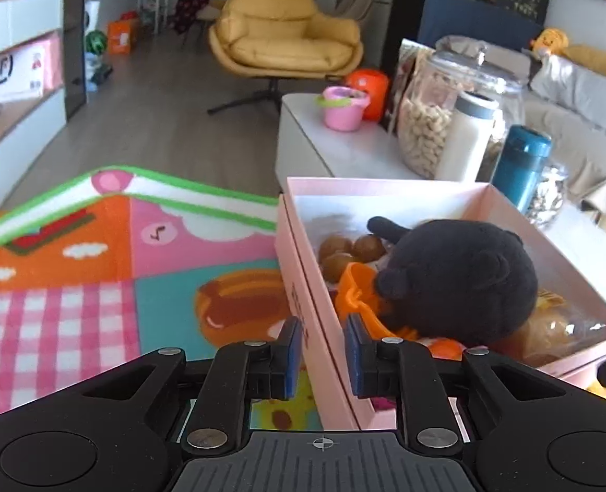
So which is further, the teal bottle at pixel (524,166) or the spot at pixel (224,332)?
The teal bottle at pixel (524,166)

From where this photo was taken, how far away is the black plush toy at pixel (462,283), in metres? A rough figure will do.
0.19m

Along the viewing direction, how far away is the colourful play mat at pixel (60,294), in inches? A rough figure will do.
10in

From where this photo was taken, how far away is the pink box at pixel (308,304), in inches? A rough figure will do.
8in

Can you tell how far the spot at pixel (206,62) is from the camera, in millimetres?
3046mm

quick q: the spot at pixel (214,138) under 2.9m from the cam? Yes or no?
Yes

